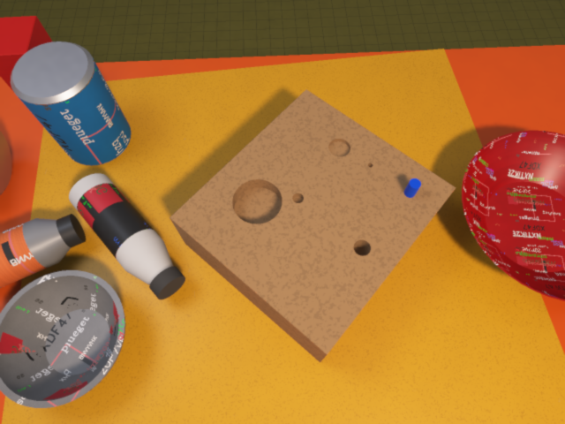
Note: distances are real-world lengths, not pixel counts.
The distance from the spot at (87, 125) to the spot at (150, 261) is 14.7 cm.
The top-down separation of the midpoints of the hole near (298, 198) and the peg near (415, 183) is 10.0 cm.
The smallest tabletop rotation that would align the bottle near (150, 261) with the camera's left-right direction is 47°.
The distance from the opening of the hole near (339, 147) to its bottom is 0.5 cm.
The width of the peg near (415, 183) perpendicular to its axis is 1.0 cm.
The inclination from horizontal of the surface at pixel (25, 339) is 57°.
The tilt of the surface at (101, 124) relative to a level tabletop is 90°.
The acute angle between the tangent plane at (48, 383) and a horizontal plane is 56°.
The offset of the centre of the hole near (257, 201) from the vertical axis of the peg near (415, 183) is 13.6 cm.
